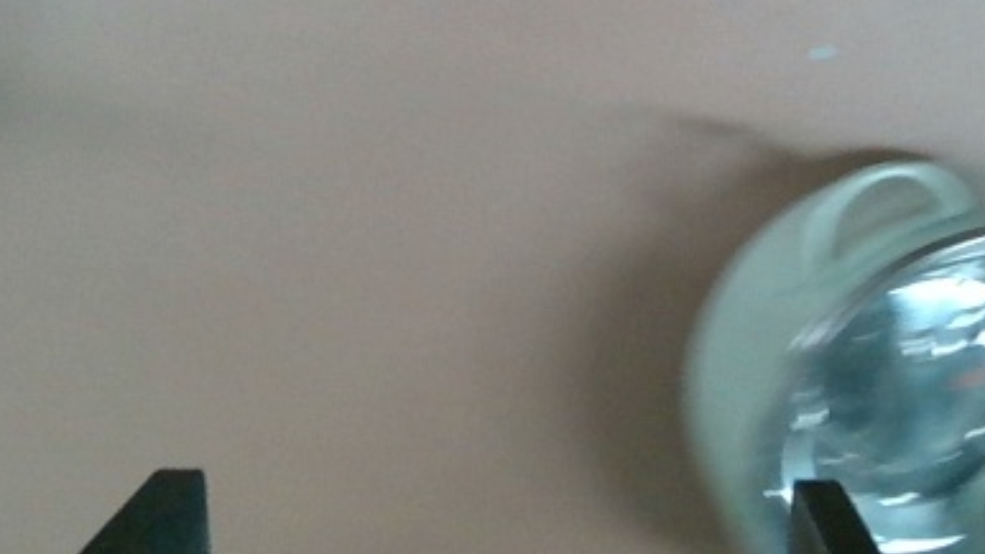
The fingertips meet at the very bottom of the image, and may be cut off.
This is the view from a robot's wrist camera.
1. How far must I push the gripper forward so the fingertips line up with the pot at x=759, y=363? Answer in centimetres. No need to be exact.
28 centimetres
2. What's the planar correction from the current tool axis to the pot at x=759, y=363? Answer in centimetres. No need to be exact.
Right: 10 centimetres, then down: 6 centimetres
